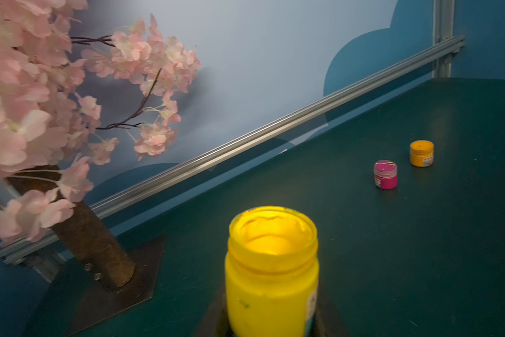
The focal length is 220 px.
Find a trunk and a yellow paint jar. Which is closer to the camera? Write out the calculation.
Trunk: at (93, 246), depth ≈ 32.6 cm
Yellow paint jar: at (422, 148), depth ≈ 36.7 cm
Compare the depths: 32.6 < 36.7
Answer: trunk
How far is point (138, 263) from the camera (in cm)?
39.3
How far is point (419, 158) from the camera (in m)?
0.372
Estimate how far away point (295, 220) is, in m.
0.070
